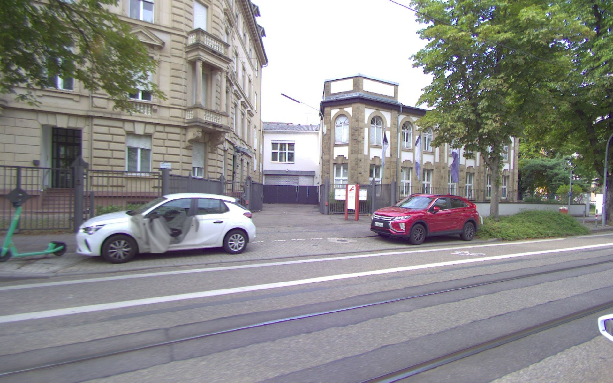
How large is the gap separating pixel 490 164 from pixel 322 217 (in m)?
7.84

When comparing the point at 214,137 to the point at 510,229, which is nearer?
the point at 510,229

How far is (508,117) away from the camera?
13122 millimetres

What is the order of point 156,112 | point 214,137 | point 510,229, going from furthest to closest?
point 214,137, point 156,112, point 510,229

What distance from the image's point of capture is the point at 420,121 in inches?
551

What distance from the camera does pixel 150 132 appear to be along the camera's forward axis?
16.1m

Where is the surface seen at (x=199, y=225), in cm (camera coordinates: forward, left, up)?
(750, 262, -73)

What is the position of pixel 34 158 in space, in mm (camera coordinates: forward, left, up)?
(13913, 12153, 1515)

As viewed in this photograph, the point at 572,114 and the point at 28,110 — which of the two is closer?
the point at 28,110

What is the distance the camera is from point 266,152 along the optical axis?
39.7 meters

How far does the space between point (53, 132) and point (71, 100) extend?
253cm

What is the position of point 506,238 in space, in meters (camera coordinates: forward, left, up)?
(11.84, -7.46, -1.63)

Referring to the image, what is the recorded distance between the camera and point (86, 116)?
14889 mm

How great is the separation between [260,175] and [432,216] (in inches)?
1198

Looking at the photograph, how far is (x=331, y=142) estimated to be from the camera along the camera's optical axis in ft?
77.0

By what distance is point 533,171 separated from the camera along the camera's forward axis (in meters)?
40.9

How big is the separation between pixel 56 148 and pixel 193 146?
6562 millimetres

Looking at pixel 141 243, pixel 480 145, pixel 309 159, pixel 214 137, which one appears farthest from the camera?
pixel 309 159

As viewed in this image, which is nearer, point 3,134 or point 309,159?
point 3,134

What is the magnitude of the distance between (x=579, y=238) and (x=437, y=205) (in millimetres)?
5991

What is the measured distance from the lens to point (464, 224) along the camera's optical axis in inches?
465

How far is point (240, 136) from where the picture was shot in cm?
2760

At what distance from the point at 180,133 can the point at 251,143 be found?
1635 cm
